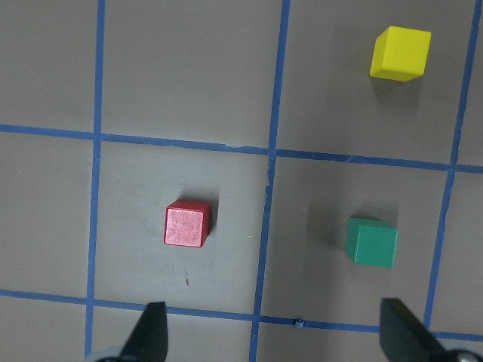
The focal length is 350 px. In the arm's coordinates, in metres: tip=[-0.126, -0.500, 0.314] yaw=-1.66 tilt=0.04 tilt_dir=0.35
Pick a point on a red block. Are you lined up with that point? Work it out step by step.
Red block: pixel (186, 225)
Where the gripper would land: (258, 206)
Offset right in the picture ≈ -0.090 m
Offset up in the picture ≈ -0.015 m
Picture right, in the arm's axes = (cos(yaw), sin(yaw)) = (cos(-1.66), sin(-1.66)) = (-0.089, -0.996)
Picture up, in the arm's axes = (-sin(yaw), cos(yaw)) = (0.996, -0.089)
Move = offset right × picture right + offset up × picture up = -0.090 × (-0.089, -0.996) + (-0.015) × (0.996, -0.089) = (-0.007, 0.091) m
New position = tip + move = (-0.126, -0.500) + (-0.007, 0.091) = (-0.133, -0.409) m
Distance to move = √((-0.007)² + 0.091²) = 0.091 m
Lined up (within 0.02 m)? 0.091 ≥ 0.02, so no
